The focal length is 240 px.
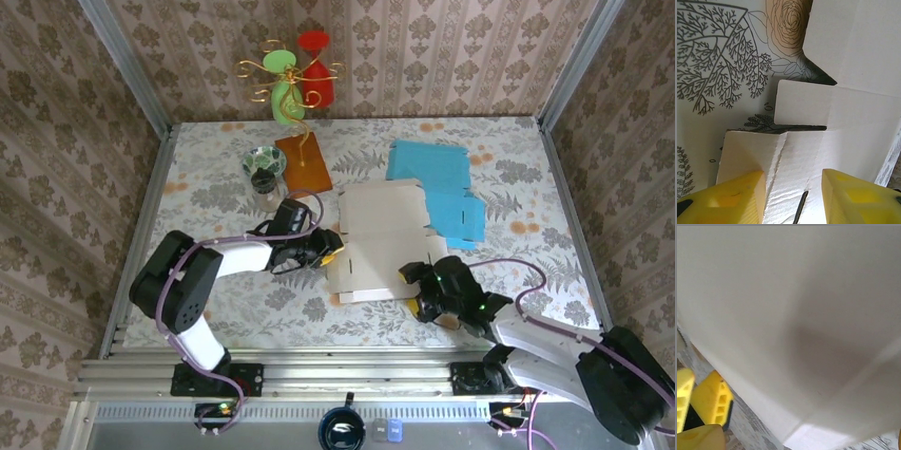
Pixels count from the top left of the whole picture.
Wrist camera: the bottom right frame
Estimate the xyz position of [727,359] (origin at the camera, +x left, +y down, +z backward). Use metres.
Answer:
(0.047, 0.017, -0.186)

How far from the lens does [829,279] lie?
73 millimetres

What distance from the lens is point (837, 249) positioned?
0.215 ft

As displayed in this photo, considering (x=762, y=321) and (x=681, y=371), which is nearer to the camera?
(x=762, y=321)

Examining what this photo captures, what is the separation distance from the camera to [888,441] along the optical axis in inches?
4.24

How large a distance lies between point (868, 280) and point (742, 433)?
0.524 metres

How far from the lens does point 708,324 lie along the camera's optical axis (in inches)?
6.80

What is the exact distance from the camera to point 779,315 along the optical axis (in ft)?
0.336

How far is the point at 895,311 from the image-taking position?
62 millimetres

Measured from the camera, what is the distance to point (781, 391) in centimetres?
14.6

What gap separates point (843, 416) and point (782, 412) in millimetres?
62

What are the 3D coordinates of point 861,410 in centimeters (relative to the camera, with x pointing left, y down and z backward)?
(-3.2, 3.2, -9.9)

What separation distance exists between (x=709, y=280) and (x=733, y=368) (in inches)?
2.99

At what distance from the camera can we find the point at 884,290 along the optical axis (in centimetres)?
6.1

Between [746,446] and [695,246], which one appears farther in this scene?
[746,446]

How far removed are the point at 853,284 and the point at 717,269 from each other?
7.8 cm

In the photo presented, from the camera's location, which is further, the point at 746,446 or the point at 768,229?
the point at 746,446
